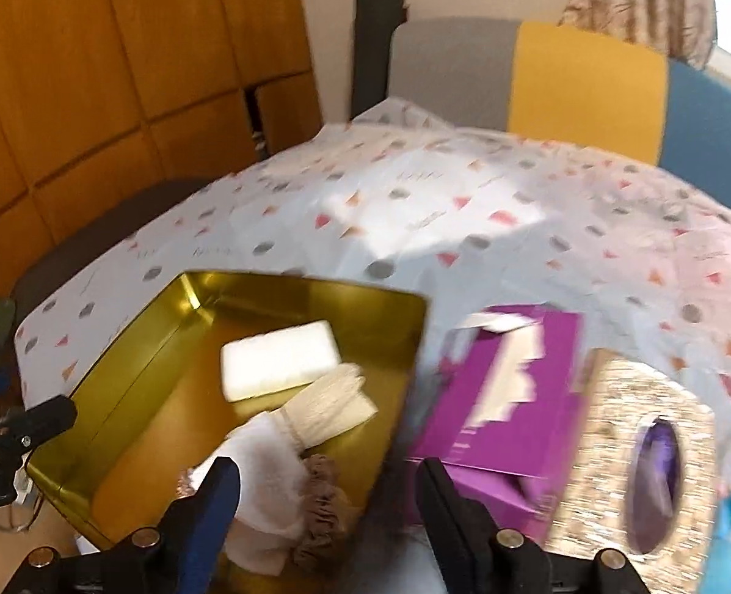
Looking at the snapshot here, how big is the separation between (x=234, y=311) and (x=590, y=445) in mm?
361

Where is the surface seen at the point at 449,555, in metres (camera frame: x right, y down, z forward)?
(0.023, 0.062, 0.075)

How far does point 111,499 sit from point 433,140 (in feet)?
2.740

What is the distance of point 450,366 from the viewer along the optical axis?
0.322 metres

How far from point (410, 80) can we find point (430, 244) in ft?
2.456

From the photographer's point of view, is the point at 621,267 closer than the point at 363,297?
No

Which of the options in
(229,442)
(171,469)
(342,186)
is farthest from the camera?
(342,186)

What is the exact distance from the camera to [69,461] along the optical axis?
24.1cm

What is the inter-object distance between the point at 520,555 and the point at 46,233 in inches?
44.59

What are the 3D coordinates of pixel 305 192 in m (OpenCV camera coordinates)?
(-0.093, -0.171, 0.588)

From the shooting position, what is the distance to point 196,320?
39.5cm

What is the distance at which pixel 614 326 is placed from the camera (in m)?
0.346

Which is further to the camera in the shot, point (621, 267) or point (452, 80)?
point (452, 80)

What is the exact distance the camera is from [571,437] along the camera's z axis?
0.159 metres

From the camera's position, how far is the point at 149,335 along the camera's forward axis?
0.350 meters

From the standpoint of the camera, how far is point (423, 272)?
427 mm

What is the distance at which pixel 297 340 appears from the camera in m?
0.320

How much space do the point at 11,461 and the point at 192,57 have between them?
4.144ft

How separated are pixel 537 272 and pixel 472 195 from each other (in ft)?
0.563

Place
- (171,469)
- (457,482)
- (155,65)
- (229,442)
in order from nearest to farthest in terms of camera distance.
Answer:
(457,482) → (229,442) → (171,469) → (155,65)

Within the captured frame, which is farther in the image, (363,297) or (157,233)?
(157,233)

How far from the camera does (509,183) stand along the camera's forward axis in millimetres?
571

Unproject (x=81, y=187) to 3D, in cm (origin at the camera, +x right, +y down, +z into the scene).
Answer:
(-76.4, -34.7, 79.7)
